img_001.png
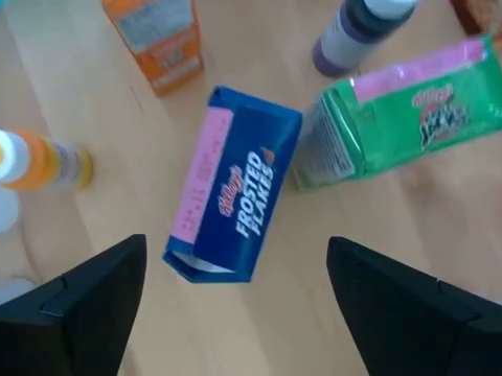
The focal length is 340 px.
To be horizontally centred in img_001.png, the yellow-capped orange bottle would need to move right.
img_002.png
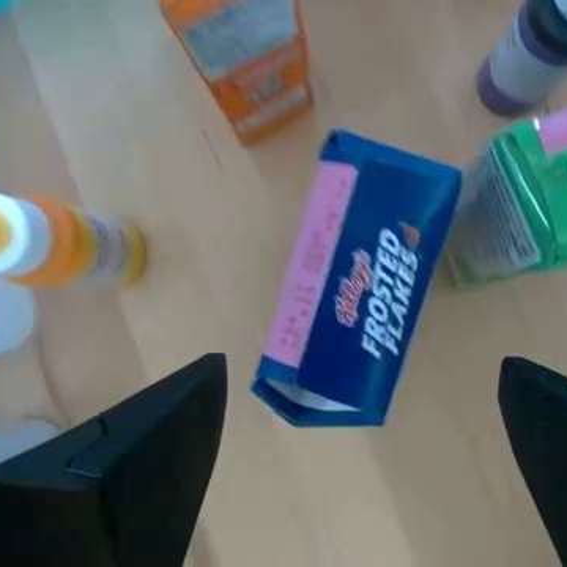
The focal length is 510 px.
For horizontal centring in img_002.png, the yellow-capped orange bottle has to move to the right.
